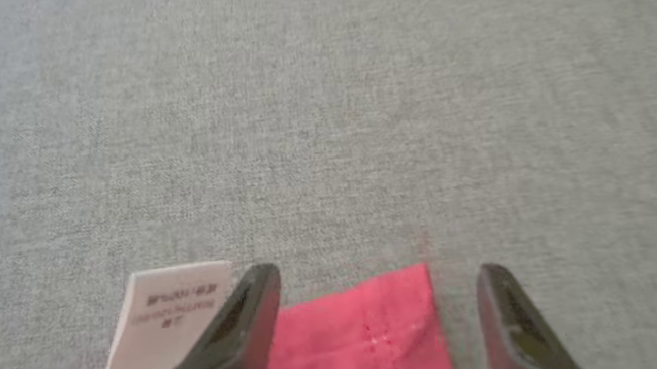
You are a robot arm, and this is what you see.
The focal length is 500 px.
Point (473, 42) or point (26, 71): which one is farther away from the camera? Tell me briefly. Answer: Between point (473, 42) and point (26, 71), the greater distance from the camera belongs to point (26, 71).
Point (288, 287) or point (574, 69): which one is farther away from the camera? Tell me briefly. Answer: Between point (288, 287) and point (574, 69), the greater distance from the camera belongs to point (574, 69).
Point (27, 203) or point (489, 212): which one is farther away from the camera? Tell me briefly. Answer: Between point (27, 203) and point (489, 212), the greater distance from the camera belongs to point (27, 203).
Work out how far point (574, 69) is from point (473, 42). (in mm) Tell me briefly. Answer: Taking depth into account, point (574, 69) and point (473, 42) are 36 mm apart.
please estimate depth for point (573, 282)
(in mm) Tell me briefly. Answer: Point (573, 282) appears at a camera distance of 129 mm.
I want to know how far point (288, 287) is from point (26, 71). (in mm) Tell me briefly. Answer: The distance separating point (288, 287) and point (26, 71) is roughly 144 mm.
